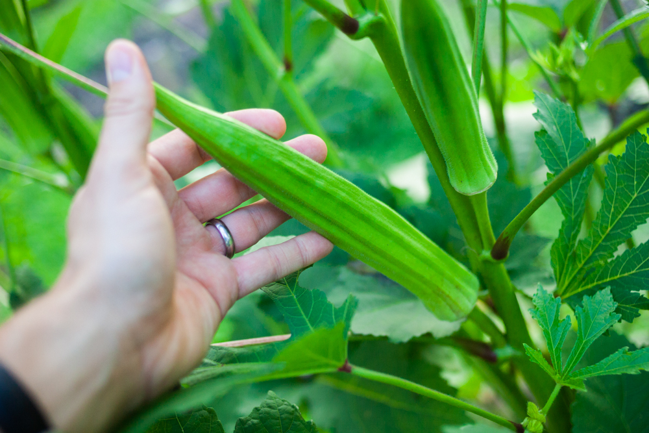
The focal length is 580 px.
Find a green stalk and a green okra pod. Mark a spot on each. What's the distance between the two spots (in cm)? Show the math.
Green stalk: pixel (462, 213), depth: about 29.2 cm
Green okra pod: pixel (330, 206), depth: about 28.4 cm
Offset in the image plane: about 6.6 cm
Depth offset = 29.2 - 28.4 = 0.8 cm
Total distance = sqrt(offset in the image plane^2 + depth offset^2) = sqrt(6.6^2 + 0.8^2) = 6.6 cm
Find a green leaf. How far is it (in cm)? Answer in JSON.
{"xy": [557, 160], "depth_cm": 27.4}
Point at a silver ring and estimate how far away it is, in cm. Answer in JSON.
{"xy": [223, 235], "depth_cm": 30.4}
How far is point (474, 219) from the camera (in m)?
0.292
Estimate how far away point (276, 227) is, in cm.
32.3
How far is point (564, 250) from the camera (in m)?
0.284
